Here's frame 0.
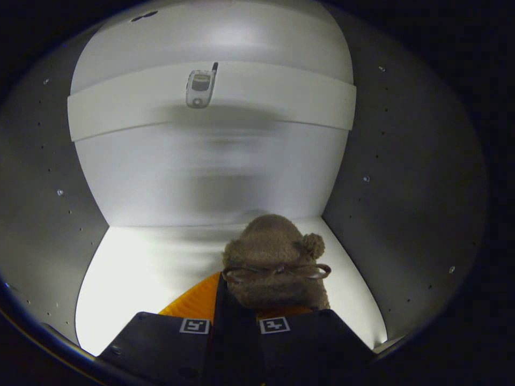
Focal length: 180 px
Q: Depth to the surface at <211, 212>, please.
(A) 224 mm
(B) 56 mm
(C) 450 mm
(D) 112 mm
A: A
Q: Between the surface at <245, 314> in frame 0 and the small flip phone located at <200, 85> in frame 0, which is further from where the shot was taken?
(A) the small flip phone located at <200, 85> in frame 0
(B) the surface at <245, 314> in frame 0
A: A
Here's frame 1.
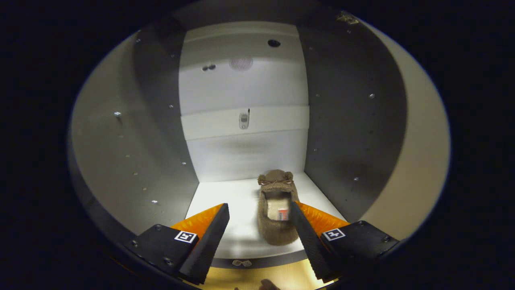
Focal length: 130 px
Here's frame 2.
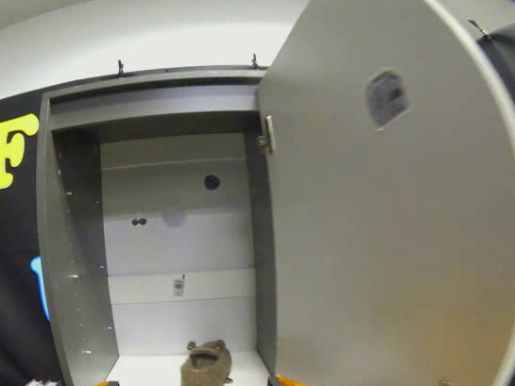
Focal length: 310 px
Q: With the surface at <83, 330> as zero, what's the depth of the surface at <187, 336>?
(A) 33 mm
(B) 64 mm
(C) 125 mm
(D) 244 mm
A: D
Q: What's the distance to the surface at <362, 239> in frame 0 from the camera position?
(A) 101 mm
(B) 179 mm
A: B
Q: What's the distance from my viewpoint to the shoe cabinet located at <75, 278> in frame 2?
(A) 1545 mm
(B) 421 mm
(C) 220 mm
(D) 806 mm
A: B
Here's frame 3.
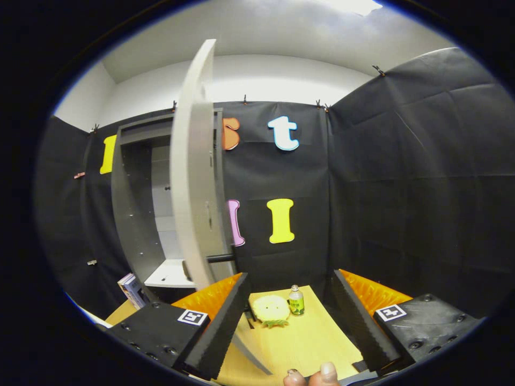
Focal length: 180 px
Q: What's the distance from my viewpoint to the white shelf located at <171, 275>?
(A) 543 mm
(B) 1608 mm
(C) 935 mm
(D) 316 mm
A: A
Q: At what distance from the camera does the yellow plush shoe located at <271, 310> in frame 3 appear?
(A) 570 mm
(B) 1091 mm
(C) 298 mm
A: A
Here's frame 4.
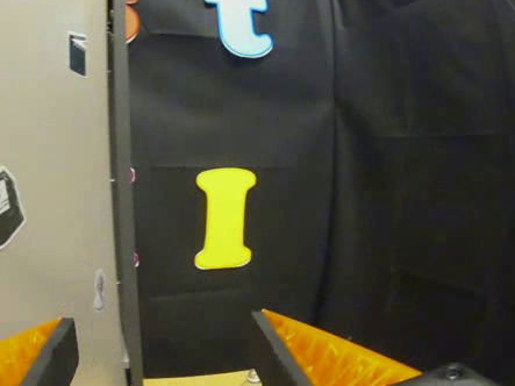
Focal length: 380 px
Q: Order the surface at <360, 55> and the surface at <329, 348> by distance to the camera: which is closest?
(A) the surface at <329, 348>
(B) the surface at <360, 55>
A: A
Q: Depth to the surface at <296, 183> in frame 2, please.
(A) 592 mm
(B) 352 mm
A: B
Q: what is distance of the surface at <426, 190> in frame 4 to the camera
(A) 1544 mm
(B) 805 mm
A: B
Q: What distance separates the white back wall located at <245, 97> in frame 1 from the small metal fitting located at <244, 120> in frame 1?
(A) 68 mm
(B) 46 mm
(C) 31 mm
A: A
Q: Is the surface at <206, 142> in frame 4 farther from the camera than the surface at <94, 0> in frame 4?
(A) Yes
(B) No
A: A
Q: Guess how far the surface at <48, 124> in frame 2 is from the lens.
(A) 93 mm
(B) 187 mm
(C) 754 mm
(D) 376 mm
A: D
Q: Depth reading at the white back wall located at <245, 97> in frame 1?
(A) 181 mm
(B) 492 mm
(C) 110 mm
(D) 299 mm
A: D
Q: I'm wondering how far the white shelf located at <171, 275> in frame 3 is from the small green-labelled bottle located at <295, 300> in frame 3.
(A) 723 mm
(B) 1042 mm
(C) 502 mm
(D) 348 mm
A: C
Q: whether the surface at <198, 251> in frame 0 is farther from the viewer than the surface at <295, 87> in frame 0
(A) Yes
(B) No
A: A
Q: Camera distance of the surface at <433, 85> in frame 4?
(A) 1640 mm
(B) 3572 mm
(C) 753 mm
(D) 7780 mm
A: C
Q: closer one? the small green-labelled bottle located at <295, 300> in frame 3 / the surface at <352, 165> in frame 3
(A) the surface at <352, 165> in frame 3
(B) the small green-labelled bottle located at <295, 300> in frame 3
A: B
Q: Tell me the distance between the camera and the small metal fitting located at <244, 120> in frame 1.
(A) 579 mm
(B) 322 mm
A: B
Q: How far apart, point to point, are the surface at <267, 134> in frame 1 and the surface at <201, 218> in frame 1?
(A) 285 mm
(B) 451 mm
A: A
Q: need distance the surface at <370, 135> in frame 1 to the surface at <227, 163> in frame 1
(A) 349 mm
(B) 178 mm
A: A
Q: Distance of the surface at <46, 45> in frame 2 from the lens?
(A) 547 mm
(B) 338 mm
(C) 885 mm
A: C
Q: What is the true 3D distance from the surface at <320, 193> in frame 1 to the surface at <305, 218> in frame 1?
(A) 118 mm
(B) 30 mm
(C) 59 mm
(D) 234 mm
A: D
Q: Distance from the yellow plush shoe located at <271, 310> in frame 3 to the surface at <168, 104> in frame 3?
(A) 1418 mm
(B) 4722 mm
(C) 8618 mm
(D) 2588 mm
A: A
